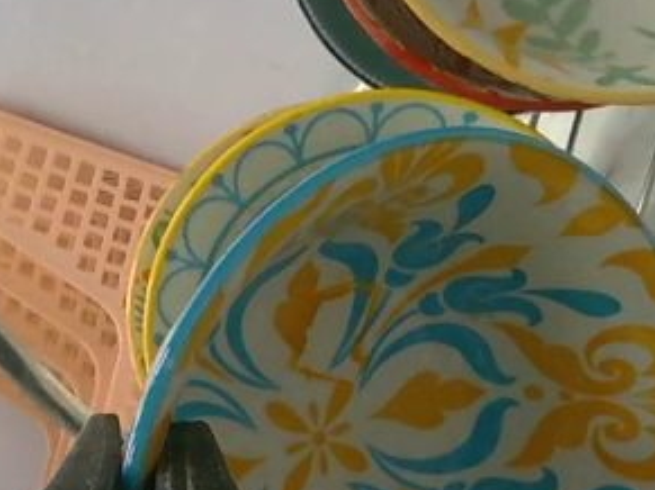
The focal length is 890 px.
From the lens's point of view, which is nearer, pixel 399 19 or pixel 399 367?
pixel 399 367

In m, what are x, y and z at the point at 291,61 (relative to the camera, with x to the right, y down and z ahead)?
(-0.027, -0.129, 0.640)

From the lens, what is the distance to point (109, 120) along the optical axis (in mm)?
706

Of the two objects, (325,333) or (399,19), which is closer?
(325,333)

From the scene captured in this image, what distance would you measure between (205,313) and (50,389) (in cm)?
20.0

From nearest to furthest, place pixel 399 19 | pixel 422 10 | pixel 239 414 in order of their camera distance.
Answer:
pixel 239 414 < pixel 422 10 < pixel 399 19

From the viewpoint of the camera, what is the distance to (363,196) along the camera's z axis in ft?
0.49

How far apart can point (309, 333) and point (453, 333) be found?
0.03 metres

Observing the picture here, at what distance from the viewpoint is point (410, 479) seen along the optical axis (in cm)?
17.0

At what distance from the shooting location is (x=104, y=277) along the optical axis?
672 mm

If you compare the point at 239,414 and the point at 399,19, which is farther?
the point at 399,19

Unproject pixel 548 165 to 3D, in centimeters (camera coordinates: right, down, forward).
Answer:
(3.7, -1.3, 15.8)

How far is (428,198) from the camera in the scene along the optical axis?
0.16 metres

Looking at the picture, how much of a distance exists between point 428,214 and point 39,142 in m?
0.60

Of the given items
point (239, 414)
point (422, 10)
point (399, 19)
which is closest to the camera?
point (239, 414)

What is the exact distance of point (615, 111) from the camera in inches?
13.35

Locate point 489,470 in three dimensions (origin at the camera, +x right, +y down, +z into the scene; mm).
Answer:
(31, 44, 174)

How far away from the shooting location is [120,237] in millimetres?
693

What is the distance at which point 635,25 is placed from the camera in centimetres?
25.4

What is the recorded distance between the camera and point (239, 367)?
0.15m

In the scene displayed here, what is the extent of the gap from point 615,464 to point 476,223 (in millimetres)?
55
